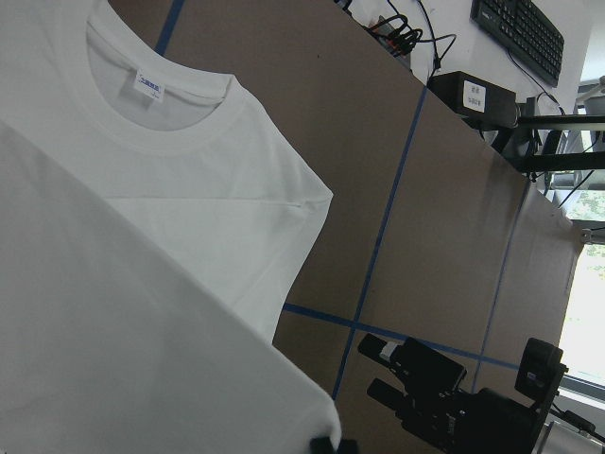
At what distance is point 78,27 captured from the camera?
39.5 cm

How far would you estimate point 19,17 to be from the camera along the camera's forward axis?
36.7 cm

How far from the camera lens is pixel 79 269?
0.270 m

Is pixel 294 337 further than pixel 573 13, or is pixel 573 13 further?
pixel 573 13

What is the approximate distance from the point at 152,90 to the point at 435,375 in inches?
15.17

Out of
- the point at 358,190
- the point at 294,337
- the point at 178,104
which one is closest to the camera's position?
the point at 178,104

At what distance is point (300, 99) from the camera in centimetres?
56.3

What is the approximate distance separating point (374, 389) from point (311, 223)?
0.218 metres

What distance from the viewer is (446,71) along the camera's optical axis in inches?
35.85

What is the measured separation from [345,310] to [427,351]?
25.3 centimetres

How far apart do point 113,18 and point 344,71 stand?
305mm

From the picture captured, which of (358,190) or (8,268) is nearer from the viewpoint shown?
(8,268)

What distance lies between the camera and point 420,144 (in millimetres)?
726

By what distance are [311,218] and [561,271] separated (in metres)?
0.885

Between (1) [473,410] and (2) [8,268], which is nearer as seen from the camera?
(2) [8,268]

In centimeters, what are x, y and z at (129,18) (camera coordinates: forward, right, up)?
(42.4, -16.8, 20.4)

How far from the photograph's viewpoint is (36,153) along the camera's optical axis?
302mm

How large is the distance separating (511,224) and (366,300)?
1.521ft

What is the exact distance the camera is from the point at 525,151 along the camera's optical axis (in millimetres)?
1077

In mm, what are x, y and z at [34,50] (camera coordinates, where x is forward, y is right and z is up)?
(376, -231, 154)

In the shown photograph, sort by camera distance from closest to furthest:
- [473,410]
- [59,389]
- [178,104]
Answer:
1. [59,389]
2. [473,410]
3. [178,104]

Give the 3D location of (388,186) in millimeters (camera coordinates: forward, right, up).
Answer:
(684, 132, 67)

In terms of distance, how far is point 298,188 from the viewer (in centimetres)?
56.8
